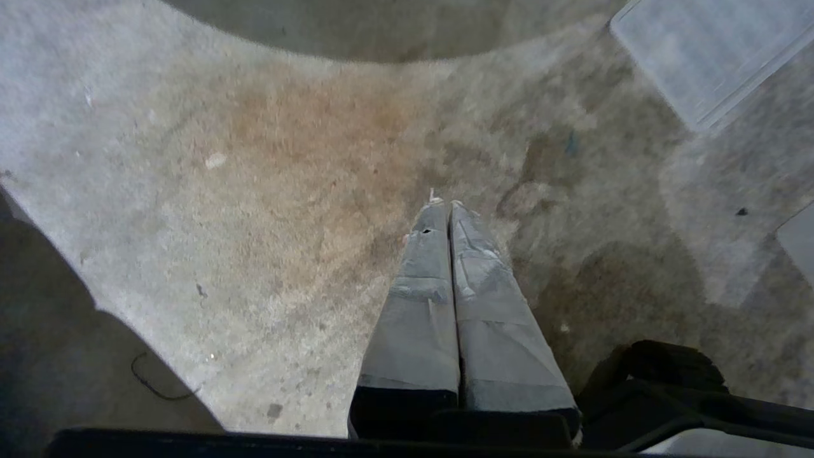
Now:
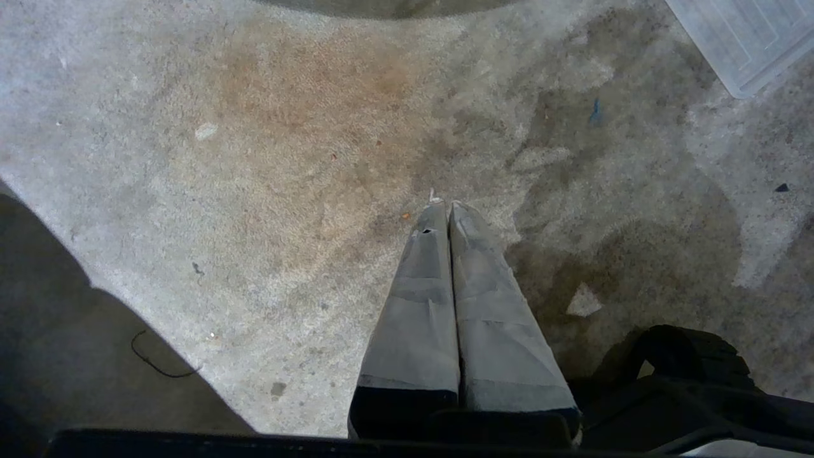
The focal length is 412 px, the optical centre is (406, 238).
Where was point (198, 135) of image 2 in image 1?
[208, 164]
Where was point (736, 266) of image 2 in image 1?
[707, 285]
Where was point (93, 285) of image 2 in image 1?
[97, 307]
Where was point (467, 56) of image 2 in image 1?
[454, 95]
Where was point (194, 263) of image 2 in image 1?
[198, 285]
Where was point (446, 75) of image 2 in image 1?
[436, 111]
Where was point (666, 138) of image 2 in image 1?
[635, 167]
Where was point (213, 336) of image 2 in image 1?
[213, 357]
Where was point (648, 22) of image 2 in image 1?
[613, 66]
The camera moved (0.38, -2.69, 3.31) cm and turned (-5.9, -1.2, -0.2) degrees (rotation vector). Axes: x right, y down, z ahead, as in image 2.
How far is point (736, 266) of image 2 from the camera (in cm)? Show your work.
In image 1: (707, 285)
Lens distortion: small
Corrected for the turn = (707, 285) rotated by (5.9, 1.2, 0.2) degrees = (718, 244)
Parallax in y = 244 - 266 = -22 px
Pixels from centre = 244 - 238 = 6 px
Depth = (focal length · move down - pixels from centre · move ahead) / parallax = (412 · (-2.69) - 6 · 3.31) / (-22) = (-1108.28 - 19.86) / (-22) = -1128.14 / (-22) = 51.3 cm
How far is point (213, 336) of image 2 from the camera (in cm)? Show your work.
In image 1: (213, 357)
Lens distortion: small
Corrected for the turn = (213, 357) rotated by (5.9, 1.2, 0.2) degrees = (227, 311)
Parallax in y = 311 - 336 = -25 px
Pixels from centre = 311 - 238 = 73 px
Depth = (focal length · move down - pixels from centre · move ahead) / parallax = (412 · (-2.69) - 73 · 3.31) / (-25) = (-1108.28 - 241.63) / (-25) = -1349.91 / (-25) = 54.0 cm
